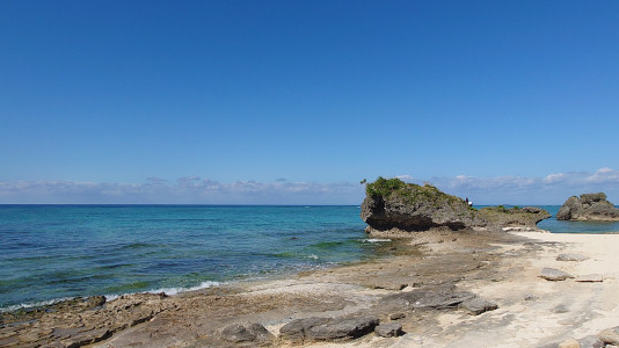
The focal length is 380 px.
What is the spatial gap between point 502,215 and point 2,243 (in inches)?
1895

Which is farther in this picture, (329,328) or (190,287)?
(190,287)

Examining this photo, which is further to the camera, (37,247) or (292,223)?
(292,223)

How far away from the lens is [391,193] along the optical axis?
37009 mm

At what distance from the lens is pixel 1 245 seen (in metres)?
29.9

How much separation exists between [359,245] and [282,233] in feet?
47.1

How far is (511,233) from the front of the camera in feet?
112

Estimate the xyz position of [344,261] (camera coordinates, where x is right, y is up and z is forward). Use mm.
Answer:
(2159, -5317, 23065)

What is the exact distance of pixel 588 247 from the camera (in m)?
22.1

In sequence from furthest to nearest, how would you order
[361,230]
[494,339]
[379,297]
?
1. [361,230]
2. [379,297]
3. [494,339]

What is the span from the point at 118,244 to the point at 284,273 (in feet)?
63.6

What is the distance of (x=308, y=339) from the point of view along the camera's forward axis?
9012 millimetres

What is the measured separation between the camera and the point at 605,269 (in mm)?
14797

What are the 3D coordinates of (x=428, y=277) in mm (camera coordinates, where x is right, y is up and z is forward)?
(5040, -4418, 16162)

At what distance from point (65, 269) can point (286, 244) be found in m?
17.0

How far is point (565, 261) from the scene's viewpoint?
1763cm

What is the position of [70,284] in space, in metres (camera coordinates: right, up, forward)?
(-10.34, -4.83, 16.74)

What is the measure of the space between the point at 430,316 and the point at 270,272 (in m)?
10.9

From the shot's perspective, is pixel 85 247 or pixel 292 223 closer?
pixel 85 247

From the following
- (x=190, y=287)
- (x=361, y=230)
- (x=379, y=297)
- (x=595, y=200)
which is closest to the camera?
(x=379, y=297)

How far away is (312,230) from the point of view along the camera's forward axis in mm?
49284

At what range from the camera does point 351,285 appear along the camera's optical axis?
15.2 metres

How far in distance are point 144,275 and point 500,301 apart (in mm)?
15632
